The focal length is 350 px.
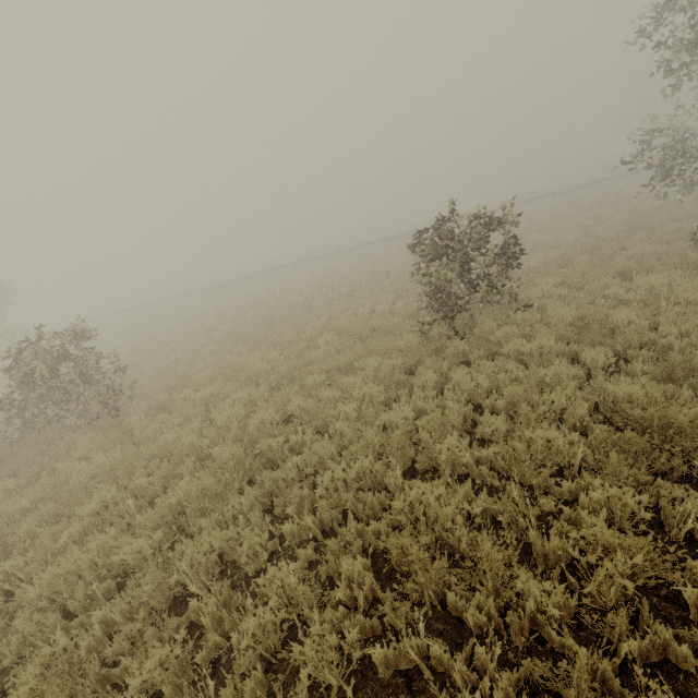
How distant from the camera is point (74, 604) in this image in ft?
14.0

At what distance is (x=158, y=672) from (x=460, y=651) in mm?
2762

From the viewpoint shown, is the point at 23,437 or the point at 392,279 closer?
the point at 23,437

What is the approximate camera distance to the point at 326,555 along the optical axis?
4.37 m

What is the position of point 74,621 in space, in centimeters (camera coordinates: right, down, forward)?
(-328, 325, 417)

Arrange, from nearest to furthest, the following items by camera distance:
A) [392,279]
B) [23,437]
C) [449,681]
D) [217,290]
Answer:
[449,681], [23,437], [392,279], [217,290]

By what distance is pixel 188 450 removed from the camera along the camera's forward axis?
6.49m

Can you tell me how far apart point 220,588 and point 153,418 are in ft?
20.0

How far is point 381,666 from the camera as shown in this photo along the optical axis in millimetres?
3033

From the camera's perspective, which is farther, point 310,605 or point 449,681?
point 310,605

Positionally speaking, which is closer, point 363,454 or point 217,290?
point 363,454

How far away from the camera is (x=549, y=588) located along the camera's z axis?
10.1ft

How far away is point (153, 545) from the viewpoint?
4.67 m

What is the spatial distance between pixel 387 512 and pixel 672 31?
46.3 ft

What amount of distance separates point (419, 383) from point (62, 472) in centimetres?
800

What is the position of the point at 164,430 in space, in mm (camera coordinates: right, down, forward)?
(-4358, 1915, 8227)

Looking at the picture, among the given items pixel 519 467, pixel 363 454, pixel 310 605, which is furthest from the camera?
pixel 363 454

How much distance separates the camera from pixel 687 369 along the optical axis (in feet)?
17.5

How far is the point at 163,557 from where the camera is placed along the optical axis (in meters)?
4.78

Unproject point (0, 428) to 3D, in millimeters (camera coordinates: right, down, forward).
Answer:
(-11022, 2501, 11039)

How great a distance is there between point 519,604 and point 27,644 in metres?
5.31

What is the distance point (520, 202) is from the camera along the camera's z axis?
32.2 meters
